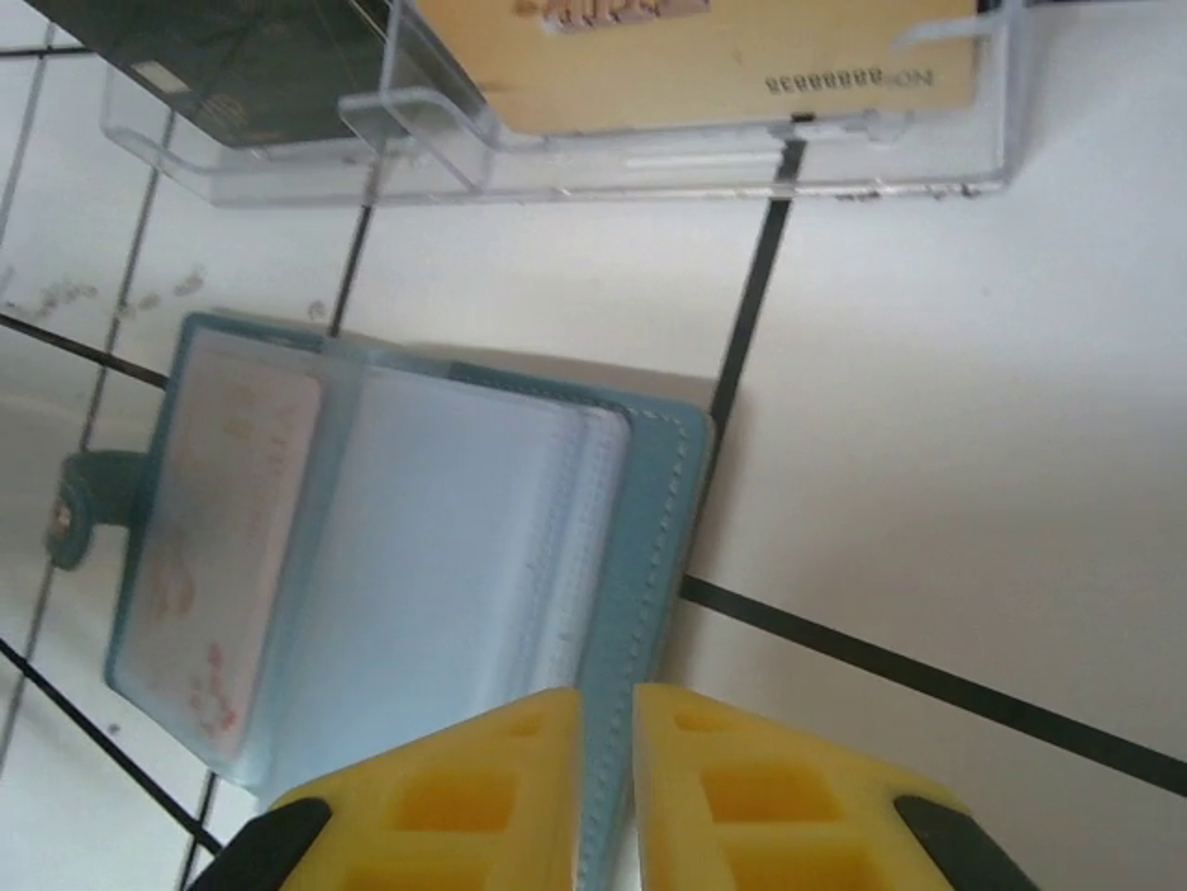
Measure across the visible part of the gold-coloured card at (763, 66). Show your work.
Real size ≈ 8.5 cm
Opposite edges: (464, 66), (974, 66)
Size in pixels = 974 - 464 = 510 px
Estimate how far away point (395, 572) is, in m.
0.14
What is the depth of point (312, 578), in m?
0.15
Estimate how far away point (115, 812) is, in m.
0.20
